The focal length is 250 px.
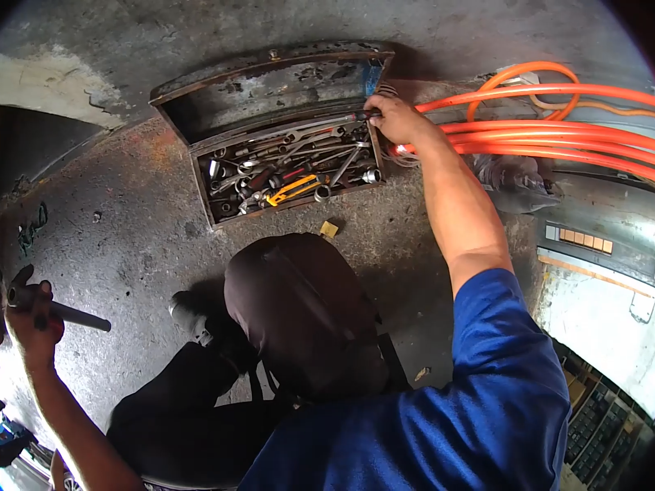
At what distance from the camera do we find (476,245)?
0.925 feet

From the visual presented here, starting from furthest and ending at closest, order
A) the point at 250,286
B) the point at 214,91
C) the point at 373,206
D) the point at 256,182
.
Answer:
the point at 373,206
the point at 256,182
the point at 214,91
the point at 250,286

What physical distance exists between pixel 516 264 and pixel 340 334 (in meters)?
0.96

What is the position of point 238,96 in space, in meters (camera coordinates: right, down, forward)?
(-0.165, -0.287, 0.399)

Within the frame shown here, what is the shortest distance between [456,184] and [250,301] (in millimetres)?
314

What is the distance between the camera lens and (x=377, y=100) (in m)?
0.39

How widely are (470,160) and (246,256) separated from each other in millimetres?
721

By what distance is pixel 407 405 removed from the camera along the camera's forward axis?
0.21 meters

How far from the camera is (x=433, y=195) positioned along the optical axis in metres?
0.34

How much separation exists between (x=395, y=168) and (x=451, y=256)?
0.38 m

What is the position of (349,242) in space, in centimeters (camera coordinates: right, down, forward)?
(5.7, -0.7, 64.4)

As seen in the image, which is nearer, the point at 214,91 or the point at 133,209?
the point at 214,91

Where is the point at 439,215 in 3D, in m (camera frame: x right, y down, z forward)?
(0.157, -0.044, 0.329)

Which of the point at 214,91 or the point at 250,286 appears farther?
the point at 214,91

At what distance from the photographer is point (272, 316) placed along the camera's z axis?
0.985 feet

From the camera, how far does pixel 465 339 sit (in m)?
0.22

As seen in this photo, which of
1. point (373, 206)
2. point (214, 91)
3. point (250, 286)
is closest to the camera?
point (250, 286)

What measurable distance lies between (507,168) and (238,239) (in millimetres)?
740

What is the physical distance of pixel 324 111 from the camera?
47.4 centimetres

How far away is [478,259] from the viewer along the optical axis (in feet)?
0.91

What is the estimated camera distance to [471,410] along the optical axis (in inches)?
5.73

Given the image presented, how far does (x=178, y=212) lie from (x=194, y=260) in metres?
0.12
